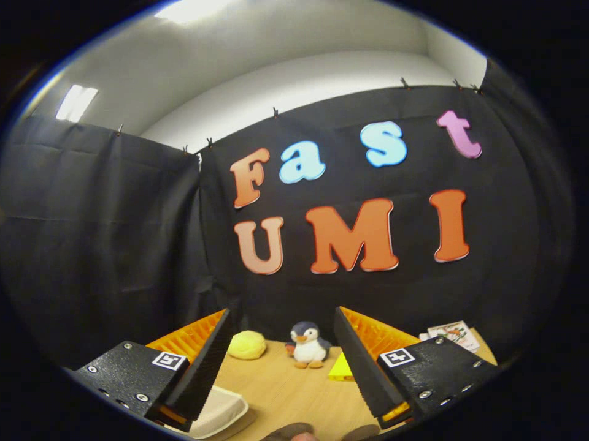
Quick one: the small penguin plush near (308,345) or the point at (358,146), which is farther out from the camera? point at (358,146)
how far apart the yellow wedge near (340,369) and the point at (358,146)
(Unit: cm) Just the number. 96.5
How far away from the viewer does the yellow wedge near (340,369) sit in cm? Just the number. 44.8
